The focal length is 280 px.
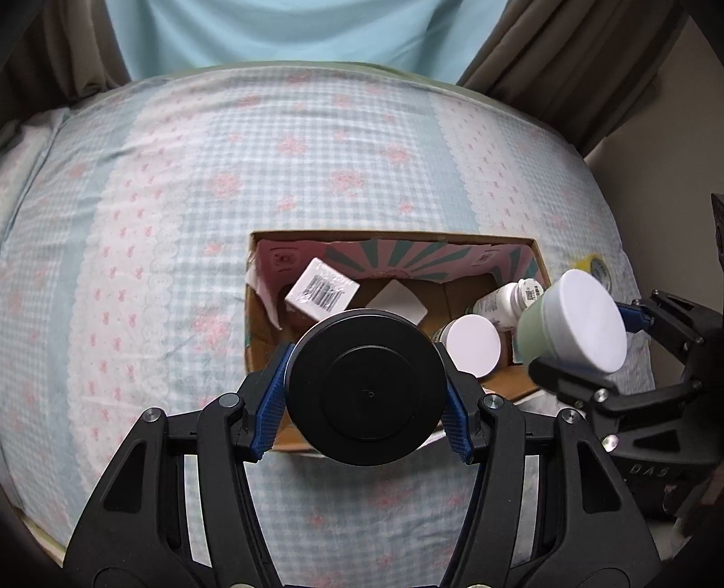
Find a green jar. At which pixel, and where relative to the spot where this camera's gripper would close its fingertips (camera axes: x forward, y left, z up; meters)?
[573,324], offset (-0.022, -0.104, 0.013)

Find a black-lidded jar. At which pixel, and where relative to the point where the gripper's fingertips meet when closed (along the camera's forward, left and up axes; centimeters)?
[365,388], offset (-5.0, -0.1, 0.2)

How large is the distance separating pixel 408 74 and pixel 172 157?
545 millimetres

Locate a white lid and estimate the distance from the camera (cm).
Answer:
(473, 346), 27.0 cm

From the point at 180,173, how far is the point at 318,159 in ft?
0.69

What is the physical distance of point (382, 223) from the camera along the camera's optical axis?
364 millimetres

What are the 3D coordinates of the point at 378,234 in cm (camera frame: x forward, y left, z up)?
(24.4, -1.2, 4.0)

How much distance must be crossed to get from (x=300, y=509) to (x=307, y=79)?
0.68 meters

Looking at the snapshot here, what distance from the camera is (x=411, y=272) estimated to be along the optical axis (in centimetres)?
31.5

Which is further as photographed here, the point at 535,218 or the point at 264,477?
the point at 535,218

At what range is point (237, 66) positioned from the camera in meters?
0.42

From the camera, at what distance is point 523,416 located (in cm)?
6.6

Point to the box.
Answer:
[537, 265]

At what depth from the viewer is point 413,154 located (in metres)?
0.43

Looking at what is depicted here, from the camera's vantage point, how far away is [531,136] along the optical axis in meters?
0.57

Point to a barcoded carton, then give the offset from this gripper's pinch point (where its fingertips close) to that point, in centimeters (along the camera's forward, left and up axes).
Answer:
(322, 288), offset (7.5, 3.0, 2.8)

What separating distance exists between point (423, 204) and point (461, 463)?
355mm

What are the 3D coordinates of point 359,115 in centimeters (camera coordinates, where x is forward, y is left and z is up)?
(43.9, 0.7, 29.4)

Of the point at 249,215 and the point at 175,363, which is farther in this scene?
the point at 249,215

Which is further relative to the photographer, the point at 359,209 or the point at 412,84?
the point at 412,84

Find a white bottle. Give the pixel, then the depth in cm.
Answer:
(507, 301), 27.2 cm

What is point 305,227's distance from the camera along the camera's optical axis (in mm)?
337

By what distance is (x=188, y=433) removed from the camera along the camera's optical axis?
62 millimetres
